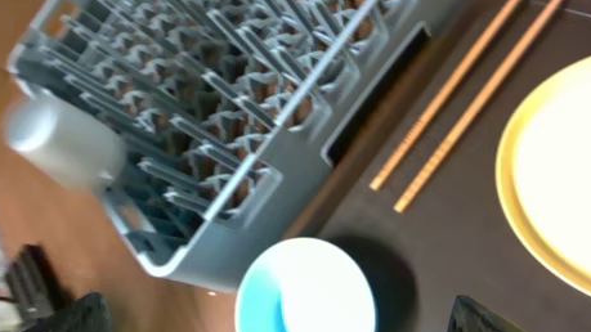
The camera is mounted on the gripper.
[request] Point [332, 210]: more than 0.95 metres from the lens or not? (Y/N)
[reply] N
